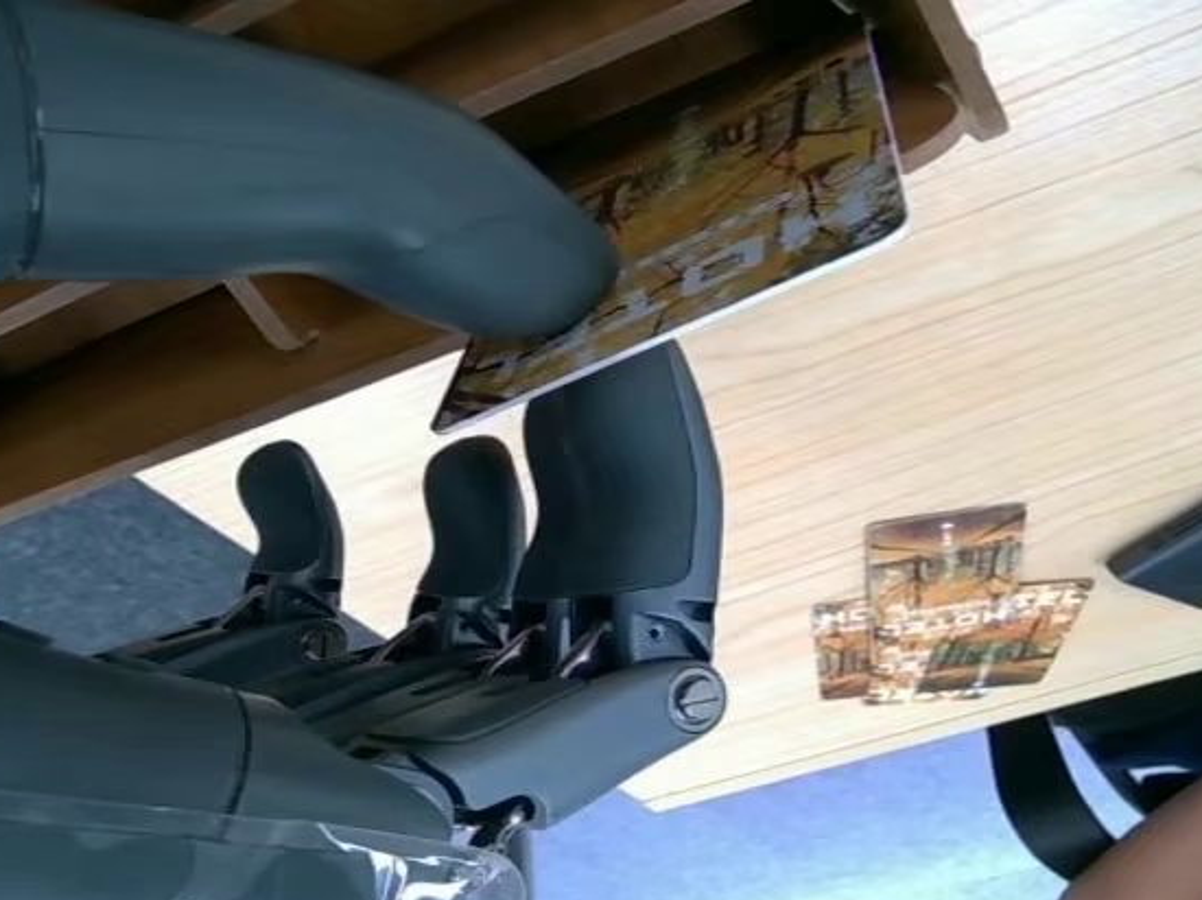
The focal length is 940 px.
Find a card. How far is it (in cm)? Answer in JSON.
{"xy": [986, 656], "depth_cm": 45.1}
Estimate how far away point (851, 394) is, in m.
0.316
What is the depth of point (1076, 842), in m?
0.711
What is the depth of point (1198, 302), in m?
0.305
